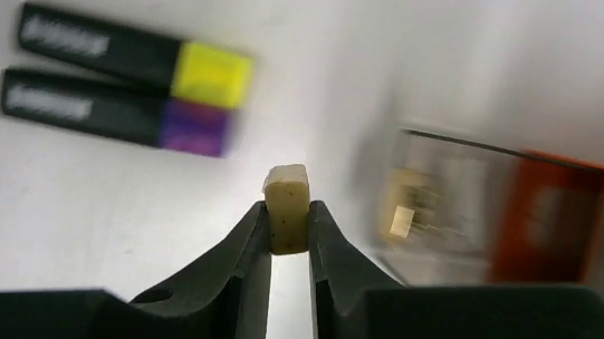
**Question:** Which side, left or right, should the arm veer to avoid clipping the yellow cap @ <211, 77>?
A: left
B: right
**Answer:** B

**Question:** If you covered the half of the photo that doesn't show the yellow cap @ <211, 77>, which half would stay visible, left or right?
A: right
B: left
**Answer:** B

